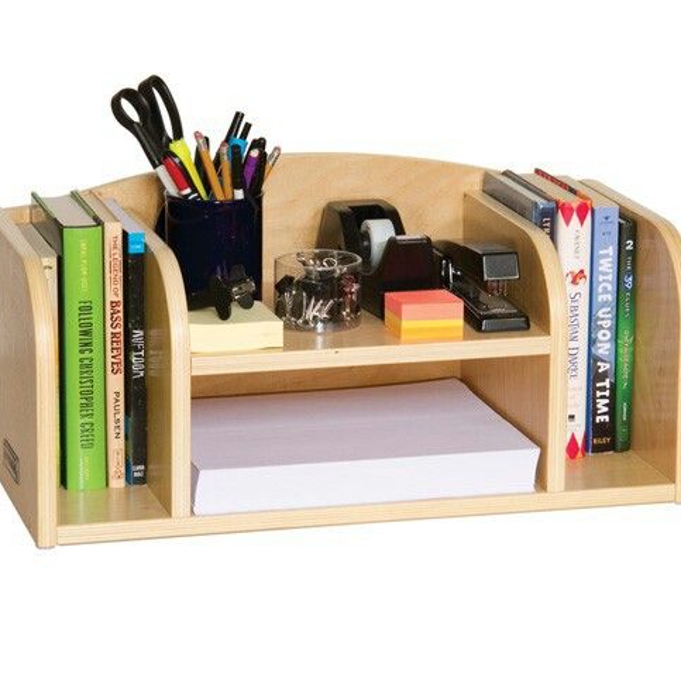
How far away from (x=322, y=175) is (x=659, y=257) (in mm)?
490

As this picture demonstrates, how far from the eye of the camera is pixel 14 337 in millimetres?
4238

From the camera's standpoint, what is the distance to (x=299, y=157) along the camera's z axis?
460 centimetres

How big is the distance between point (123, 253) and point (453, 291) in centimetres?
45

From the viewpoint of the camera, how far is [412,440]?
4.36 meters

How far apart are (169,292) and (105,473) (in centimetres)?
34

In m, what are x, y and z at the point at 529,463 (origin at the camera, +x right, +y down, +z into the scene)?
(0.22, 0.15, 4.31)

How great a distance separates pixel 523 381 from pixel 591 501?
0.17m

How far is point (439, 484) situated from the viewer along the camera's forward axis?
429 cm

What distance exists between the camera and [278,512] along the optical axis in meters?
4.21

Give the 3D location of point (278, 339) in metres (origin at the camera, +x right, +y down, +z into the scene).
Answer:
(-0.07, 0.00, 4.19)

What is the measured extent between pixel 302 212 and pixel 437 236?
0.19m

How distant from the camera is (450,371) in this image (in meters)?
4.77

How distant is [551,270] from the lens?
169 inches

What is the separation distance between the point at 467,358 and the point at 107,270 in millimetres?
518

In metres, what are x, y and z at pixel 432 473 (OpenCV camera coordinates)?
(0.11, 0.16, 4.28)

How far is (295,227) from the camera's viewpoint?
464cm

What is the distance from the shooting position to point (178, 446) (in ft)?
13.6
